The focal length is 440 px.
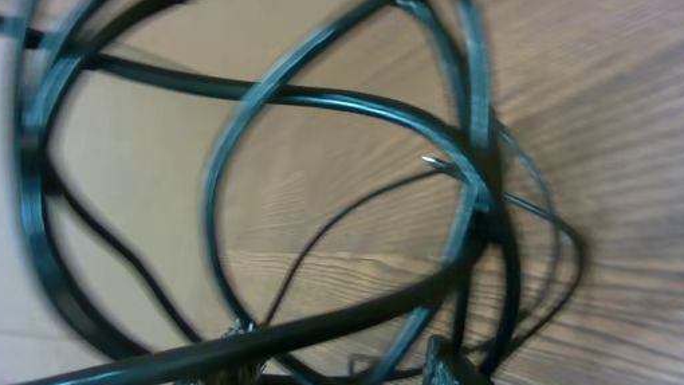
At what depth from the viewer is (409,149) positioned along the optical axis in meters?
0.406

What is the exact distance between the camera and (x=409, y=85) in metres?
0.433

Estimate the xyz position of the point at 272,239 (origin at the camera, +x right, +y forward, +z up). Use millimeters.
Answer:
(-106, 671, -72)

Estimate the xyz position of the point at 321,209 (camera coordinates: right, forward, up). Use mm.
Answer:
(-26, 542, -22)

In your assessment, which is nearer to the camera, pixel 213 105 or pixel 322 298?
pixel 322 298

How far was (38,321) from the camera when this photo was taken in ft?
2.768

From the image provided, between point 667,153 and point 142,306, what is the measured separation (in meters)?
0.972

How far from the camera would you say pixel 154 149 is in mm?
990

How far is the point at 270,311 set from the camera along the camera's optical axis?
0.612 metres

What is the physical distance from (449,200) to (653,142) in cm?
14.7

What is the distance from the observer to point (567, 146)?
0.851 ft

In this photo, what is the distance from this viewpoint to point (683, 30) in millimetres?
218

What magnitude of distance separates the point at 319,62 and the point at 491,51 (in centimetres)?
38.0

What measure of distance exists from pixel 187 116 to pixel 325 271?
2.266 feet

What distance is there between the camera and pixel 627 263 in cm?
21.5

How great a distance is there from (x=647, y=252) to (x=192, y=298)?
3.117 feet

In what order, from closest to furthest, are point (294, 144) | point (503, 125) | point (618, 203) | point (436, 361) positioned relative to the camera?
1. point (436, 361)
2. point (618, 203)
3. point (503, 125)
4. point (294, 144)

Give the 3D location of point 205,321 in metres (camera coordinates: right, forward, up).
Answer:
(-0.282, 0.902, -0.267)

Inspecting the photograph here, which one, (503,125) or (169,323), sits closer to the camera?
(503,125)

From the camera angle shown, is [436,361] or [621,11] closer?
[436,361]

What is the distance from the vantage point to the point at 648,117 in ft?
0.730

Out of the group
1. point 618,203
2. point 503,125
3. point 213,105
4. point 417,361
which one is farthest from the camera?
point 213,105

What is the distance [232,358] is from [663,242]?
0.696 ft
